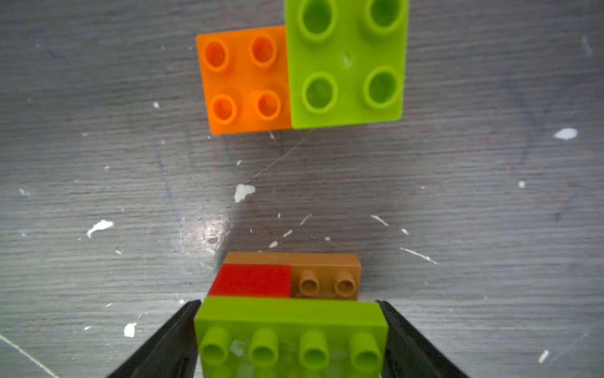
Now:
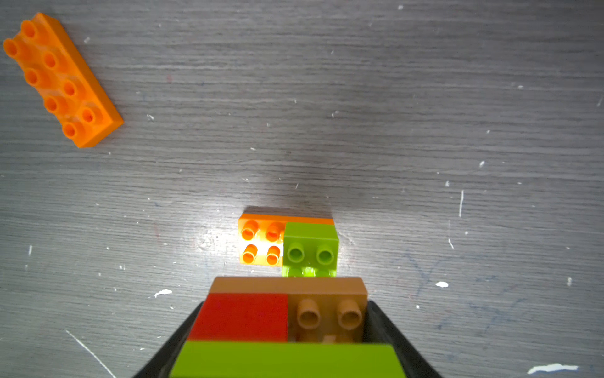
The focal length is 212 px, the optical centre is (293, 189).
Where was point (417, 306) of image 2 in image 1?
[521, 183]
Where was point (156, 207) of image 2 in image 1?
[55, 61]
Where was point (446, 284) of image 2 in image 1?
[574, 133]
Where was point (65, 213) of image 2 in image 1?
out of view
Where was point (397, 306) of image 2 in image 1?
[487, 188]
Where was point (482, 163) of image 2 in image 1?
out of view
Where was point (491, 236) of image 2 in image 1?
out of view
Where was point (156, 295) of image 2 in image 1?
[89, 233]
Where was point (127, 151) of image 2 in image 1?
out of view
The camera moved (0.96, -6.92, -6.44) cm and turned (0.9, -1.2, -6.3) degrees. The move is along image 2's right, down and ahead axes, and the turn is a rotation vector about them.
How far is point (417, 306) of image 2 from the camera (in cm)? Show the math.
Same point in image 1: (521, 183)
Lens distortion: small, but non-square pixels can throw off triangulation
Depth by eye: about 15.4 cm
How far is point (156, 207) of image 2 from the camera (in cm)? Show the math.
Same point in image 1: (55, 61)
Lens distortion: small, but non-square pixels can throw off triangulation
Depth by eye: about 15.2 cm
